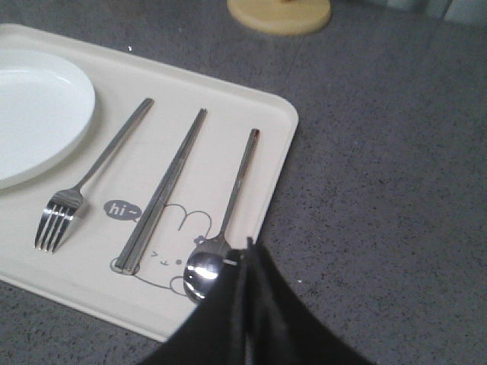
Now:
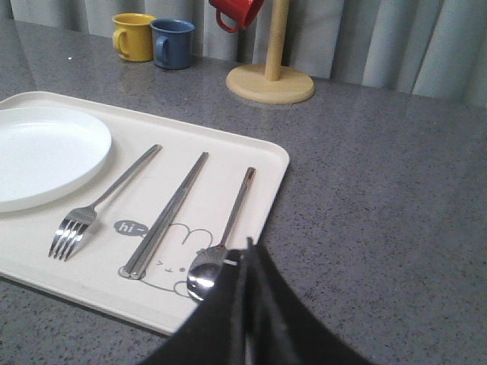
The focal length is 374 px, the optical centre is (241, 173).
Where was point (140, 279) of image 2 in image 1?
[134, 274]
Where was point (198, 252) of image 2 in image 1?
[196, 241]
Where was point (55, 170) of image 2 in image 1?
[34, 135]
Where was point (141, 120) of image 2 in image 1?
[130, 64]
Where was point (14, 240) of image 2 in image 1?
out of view
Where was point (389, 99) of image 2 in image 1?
[417, 29]
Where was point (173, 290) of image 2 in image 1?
[170, 287]
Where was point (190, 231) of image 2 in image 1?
[187, 214]
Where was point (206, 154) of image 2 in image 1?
[204, 112]
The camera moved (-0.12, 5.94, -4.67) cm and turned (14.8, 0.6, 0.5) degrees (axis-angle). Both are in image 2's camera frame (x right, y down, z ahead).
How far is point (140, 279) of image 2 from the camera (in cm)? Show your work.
Same point in image 1: (134, 274)
Lens distortion: small
Corrected for the turn = (134, 274) rotated by (-14.8, -0.6, -0.5) degrees = (119, 390)
Disparity in y = 390 - 279 = 111 px
Pixels from centre = 390 - 173 = 217 px
Depth = (focal length * move down - pixels from centre * move ahead) / disparity = (374 * 5.94 - 217 * (-4.67)) / 111 = (2221.56 - (-1013.39)) / 111 = 3234.95 / 111 = 29.1 cm
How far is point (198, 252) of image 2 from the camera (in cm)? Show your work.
Same point in image 1: (196, 241)
Lens distortion: small
Corrected for the turn = (196, 241) rotated by (-14.8, -0.6, -0.5) degrees = (189, 349)
Disparity in y = 349 - 252 = 97 px
Pixels from centre = 349 - 173 = 176 px
Depth = (focal length * move down - pixels from centre * move ahead) / disparity = (374 * 5.94 - 176 * (-4.67)) / 97 = (2221.56 - (-821.92)) / 97 = 3043.48 / 97 = 31.4 cm
